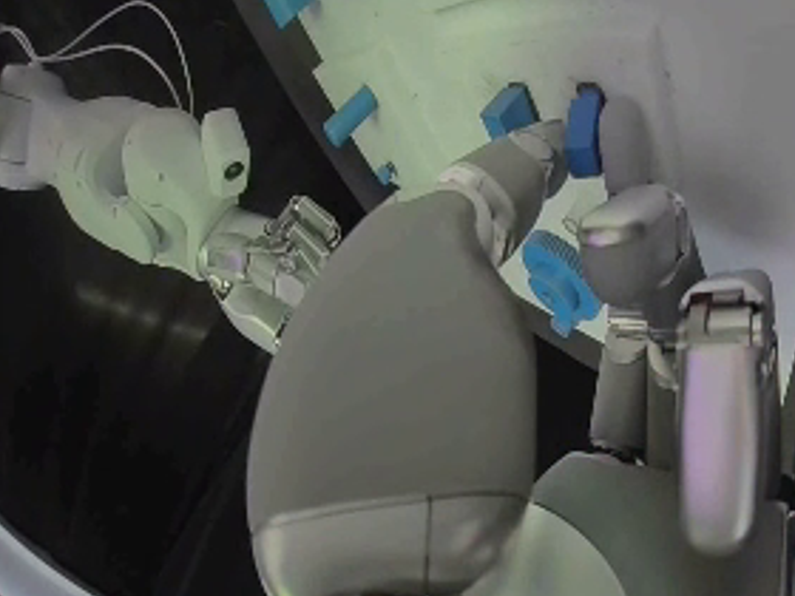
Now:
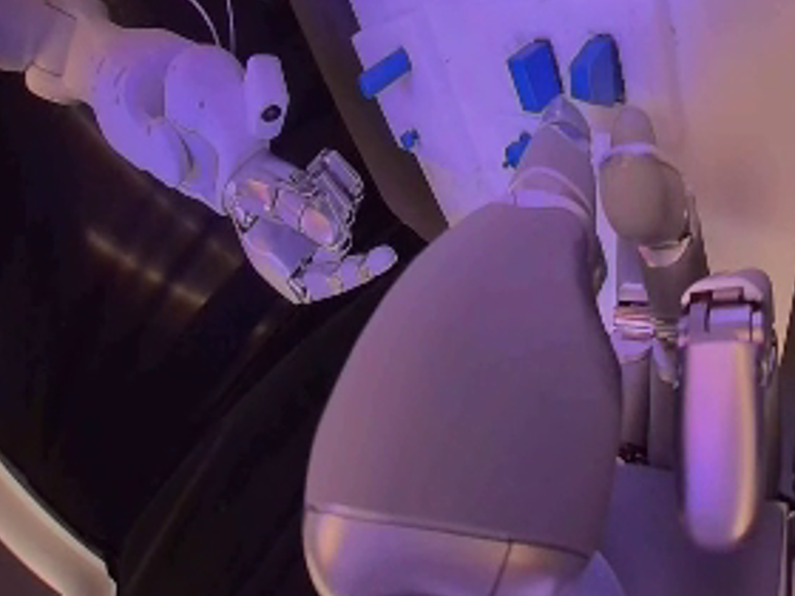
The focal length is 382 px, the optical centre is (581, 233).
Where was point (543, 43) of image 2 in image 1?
[519, 88]
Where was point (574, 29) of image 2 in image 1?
[554, 75]
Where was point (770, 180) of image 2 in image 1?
[779, 222]
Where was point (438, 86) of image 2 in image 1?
[409, 122]
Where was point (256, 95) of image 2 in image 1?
[216, 154]
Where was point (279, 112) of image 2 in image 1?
[242, 167]
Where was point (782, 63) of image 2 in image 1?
[794, 111]
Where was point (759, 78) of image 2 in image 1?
[768, 124]
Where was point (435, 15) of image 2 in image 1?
[397, 51]
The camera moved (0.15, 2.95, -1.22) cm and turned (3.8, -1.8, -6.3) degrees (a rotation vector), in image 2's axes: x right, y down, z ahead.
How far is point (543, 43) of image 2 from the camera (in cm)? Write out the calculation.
Same point in image 1: (519, 88)
Lens distortion: too large to triangulate
Estimated depth ≈ 15.8 cm
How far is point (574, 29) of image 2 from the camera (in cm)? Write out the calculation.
Same point in image 1: (554, 75)
Lens distortion: too large to triangulate
Estimated depth ≈ 14.7 cm
